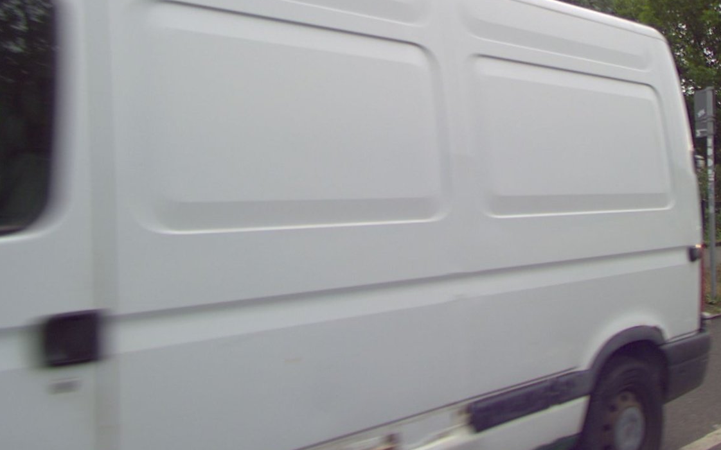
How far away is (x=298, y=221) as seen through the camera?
206 centimetres

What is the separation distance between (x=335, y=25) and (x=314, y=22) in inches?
3.4

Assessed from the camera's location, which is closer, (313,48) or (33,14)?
(33,14)

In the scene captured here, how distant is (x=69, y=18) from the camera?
171 centimetres

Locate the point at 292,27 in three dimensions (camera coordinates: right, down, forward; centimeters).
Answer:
(-22, -64, 216)

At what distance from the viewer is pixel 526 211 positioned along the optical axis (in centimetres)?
265

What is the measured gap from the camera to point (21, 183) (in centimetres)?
166

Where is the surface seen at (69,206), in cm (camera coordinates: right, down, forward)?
(-74, -5, 173)

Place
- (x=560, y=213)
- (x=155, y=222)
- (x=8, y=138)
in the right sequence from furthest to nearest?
1. (x=560, y=213)
2. (x=155, y=222)
3. (x=8, y=138)

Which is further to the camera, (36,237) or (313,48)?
(313,48)

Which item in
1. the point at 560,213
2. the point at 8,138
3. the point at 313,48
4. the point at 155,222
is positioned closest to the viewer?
the point at 8,138

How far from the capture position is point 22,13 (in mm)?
1710

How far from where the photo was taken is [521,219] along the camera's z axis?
8.69 feet

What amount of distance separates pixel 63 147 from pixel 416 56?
50.1 inches

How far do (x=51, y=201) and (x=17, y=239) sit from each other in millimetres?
117

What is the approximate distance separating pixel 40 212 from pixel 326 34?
105 cm

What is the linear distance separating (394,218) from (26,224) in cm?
110

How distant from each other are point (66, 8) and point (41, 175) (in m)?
0.45

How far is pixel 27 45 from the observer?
1.77 meters

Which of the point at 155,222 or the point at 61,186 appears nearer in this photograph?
the point at 61,186

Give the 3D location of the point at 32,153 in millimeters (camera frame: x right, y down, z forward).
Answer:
(-806, -177, 1681)

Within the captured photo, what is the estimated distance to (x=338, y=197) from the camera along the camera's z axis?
7.02 feet

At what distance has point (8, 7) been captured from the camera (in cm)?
179
